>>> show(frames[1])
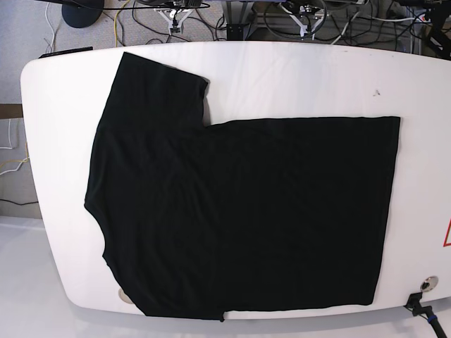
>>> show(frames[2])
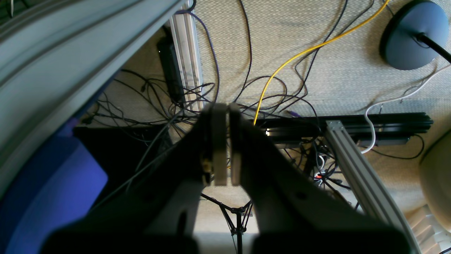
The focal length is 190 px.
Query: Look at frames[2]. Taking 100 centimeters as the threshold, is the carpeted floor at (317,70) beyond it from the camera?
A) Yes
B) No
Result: B
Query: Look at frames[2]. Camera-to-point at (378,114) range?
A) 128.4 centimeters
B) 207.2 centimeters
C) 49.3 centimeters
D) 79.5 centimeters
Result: D
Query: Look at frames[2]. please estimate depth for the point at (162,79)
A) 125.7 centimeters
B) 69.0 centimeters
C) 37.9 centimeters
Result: B
